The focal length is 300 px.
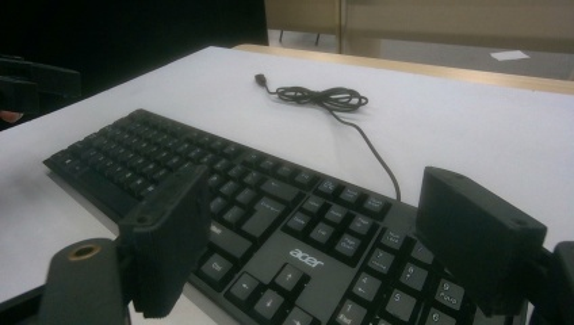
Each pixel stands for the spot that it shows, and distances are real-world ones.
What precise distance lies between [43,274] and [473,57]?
248.0 cm

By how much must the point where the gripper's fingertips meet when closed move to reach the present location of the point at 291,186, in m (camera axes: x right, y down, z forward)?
(-0.005, 0.013, 0.129)

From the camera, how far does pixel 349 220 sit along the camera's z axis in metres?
0.20

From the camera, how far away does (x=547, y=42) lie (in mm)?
1180

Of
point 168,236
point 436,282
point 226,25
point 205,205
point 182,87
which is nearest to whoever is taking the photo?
point 168,236

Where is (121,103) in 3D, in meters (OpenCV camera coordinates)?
(-0.262, -0.094, 0.463)

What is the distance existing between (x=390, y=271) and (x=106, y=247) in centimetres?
15.4

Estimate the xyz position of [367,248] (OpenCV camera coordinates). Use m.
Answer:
(0.052, 0.055, 0.187)

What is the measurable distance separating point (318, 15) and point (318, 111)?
159.0cm

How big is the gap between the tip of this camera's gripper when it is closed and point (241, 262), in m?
0.10

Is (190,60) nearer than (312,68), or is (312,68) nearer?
(312,68)

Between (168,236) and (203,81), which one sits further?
(203,81)

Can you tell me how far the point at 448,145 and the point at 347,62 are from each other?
315 mm

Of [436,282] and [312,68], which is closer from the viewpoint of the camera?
[436,282]

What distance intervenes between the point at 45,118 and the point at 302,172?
43.8 cm

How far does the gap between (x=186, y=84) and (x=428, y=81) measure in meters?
0.38

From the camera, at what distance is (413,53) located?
220.9cm

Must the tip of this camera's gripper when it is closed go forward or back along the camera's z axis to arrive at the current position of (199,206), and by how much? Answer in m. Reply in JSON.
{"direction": "back", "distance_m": 0.024}

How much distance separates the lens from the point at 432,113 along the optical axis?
33.8 centimetres

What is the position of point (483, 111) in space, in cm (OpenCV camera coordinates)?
(22.0, -5.7, 32.6)

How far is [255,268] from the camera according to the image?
186mm

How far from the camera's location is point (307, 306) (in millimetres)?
162

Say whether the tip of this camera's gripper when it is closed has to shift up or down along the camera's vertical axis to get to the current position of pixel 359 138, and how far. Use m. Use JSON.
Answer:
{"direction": "up", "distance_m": 0.032}

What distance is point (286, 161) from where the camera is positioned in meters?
0.26

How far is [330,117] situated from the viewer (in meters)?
0.36

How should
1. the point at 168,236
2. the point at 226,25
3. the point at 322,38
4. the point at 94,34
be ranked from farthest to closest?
the point at 322,38 → the point at 226,25 → the point at 94,34 → the point at 168,236

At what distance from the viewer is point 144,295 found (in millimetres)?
69
